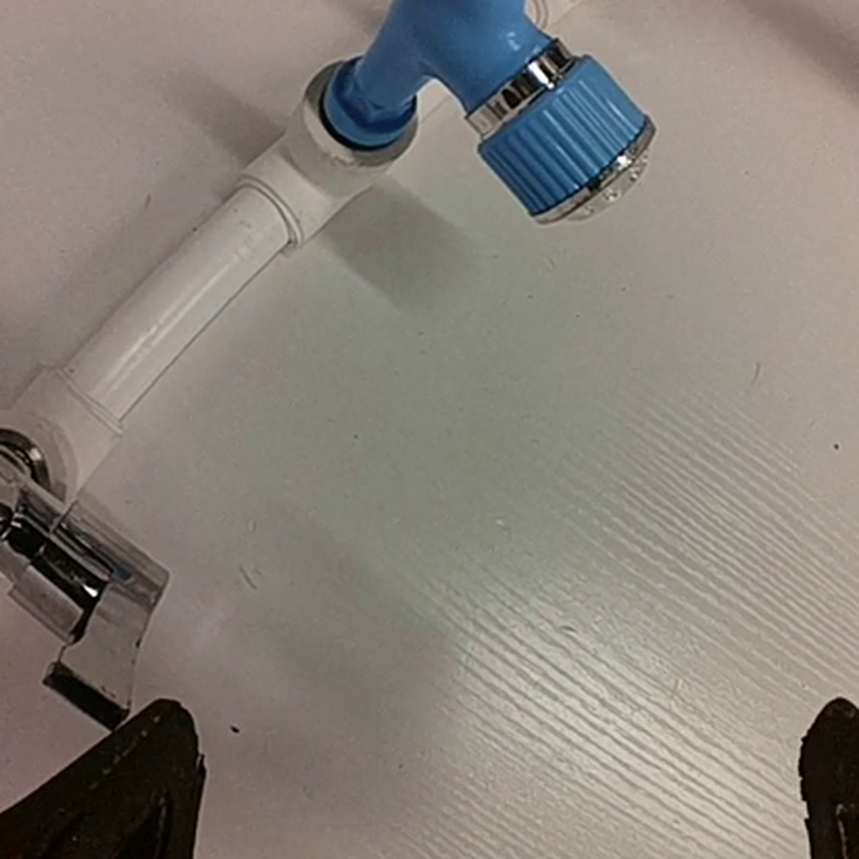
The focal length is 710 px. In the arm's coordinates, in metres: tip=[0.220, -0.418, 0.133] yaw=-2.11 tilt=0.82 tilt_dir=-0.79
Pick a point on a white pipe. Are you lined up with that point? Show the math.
White pipe: pixel (172, 305)
Where the gripper would land if lowered vertically: (404, 680)
Offset right in the picture: about -0.083 m
Offset up in the picture: about 0.111 m
Picture right, in the arm's axes = (cos(yaw), sin(yaw)) = (cos(-2.11), sin(-2.11)) = (-0.513, -0.858)
Picture up, in the arm's axes = (-sin(yaw), cos(yaw)) = (0.858, -0.513)
Move = offset right * picture right + offset up * picture up = -0.083 * (-0.513, -0.858) + 0.111 * (0.858, -0.513) = (0.138, 0.014) m
Target = tip + move = (0.220, -0.418) + (0.138, 0.014) = (0.358, -0.404) m
Distance to move = sqrt(0.138^2 + 0.014^2) = 0.139 m
Lined up (within 0.02 m)? 0.139 >= 0.02, so no
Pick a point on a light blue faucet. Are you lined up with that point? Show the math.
Light blue faucet: pixel (484, 65)
Where the gripper would land if lowered vertically: (404, 680)
Offset right in the picture: about -0.003 m
Offset up in the picture: about 0.136 m
Picture right, in the arm's axes = (cos(yaw), sin(yaw)) = (cos(-2.11), sin(-2.11)) = (-0.513, -0.858)
Picture up, in the arm's axes = (-sin(yaw), cos(yaw)) = (0.858, -0.513)
Move = offset right * picture right + offset up * picture up = -0.003 * (-0.513, -0.858) + 0.136 * (0.858, -0.513) = (0.118, -0.067) m
Target = tip + move = (0.220, -0.418) + (0.118, -0.067) = (0.338, -0.485) m
Distance to move = sqrt(0.118^2 + (-0.067)^2) = 0.136 m
Lined up (within 0.02 m)? 0.136 >= 0.02, so no
